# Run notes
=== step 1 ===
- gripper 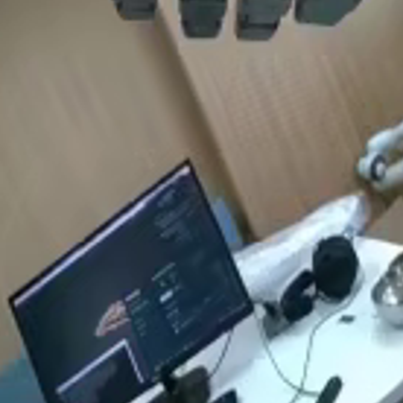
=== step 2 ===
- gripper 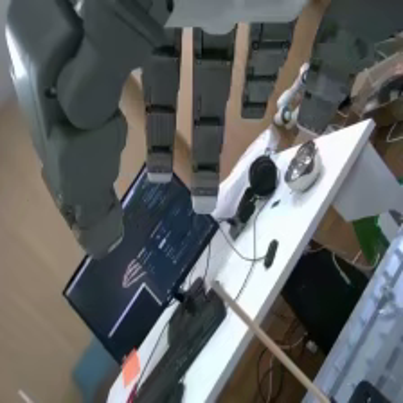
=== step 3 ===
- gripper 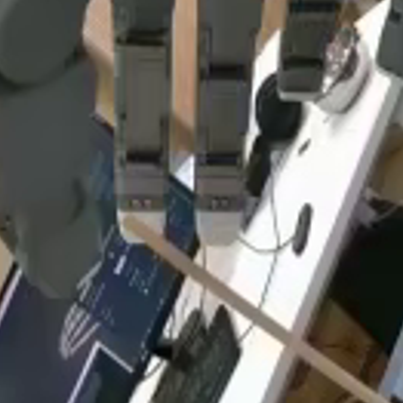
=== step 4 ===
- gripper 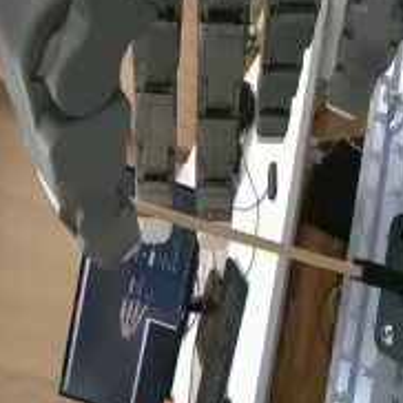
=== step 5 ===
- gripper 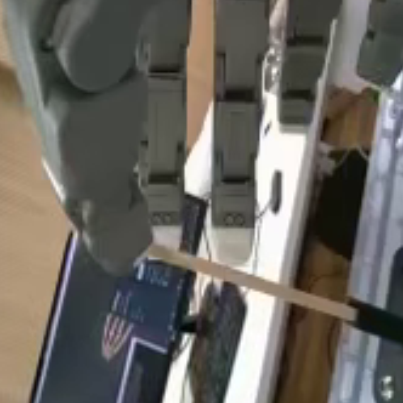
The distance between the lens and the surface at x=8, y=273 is 2.44 m.
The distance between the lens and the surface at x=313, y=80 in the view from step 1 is 2.60 m.
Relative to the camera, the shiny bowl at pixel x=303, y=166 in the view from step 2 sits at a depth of 0.70 m.
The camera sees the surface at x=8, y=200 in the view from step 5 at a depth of 2.45 m.
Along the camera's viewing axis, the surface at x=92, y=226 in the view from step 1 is 2.62 m out.
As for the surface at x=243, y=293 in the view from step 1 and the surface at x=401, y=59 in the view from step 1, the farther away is the surface at x=401, y=59 in the view from step 1.
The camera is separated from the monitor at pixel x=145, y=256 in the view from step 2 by 0.91 m.
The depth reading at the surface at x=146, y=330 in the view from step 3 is 0.88 m.
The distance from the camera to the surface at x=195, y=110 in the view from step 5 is 2.43 m.
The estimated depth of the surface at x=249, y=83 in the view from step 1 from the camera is 2.53 m.
